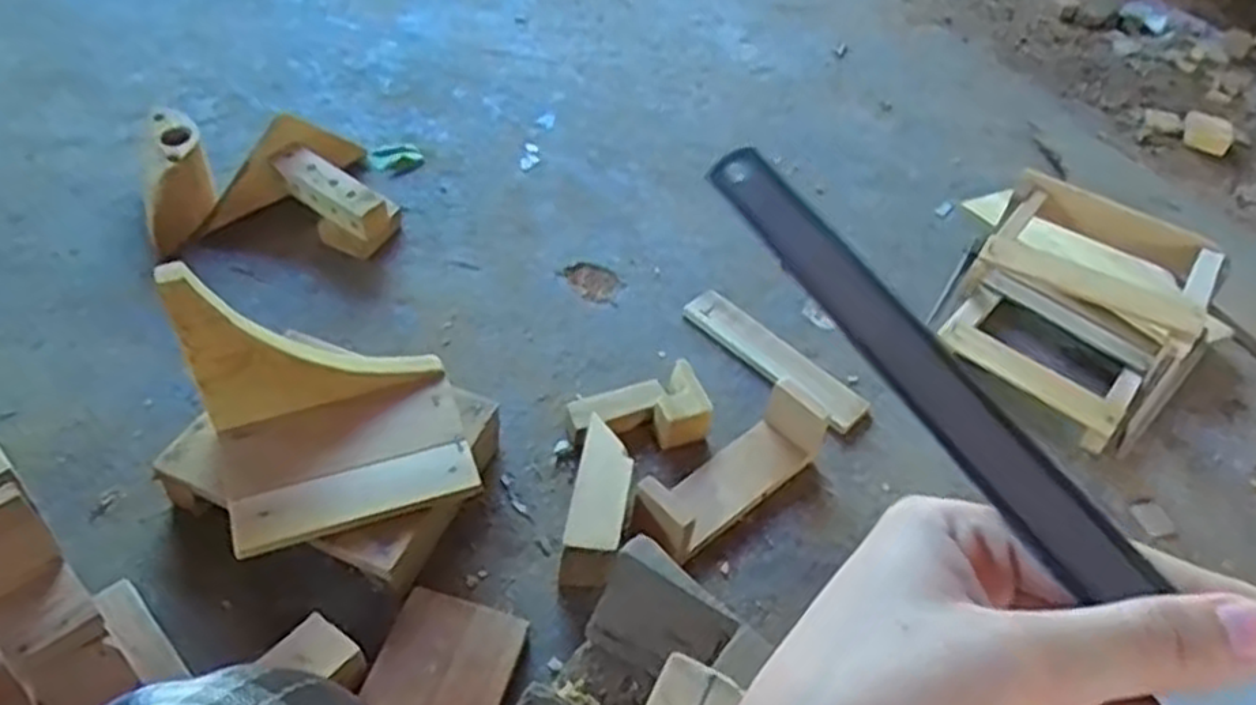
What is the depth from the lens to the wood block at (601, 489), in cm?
83.9
